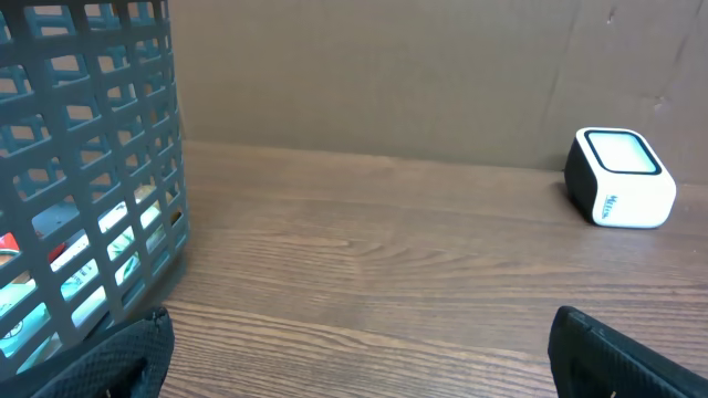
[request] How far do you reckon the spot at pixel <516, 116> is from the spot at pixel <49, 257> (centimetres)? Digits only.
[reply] 58.1
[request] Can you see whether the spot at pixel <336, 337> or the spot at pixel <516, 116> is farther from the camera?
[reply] spot at pixel <516, 116>
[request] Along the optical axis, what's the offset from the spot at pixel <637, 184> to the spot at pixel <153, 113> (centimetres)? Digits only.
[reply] -13.4
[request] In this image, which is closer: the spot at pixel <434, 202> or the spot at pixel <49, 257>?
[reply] spot at pixel <49, 257>
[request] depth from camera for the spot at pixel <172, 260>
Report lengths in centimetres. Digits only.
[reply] 31.9
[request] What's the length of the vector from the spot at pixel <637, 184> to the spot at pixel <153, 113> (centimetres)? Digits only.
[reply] 51.0
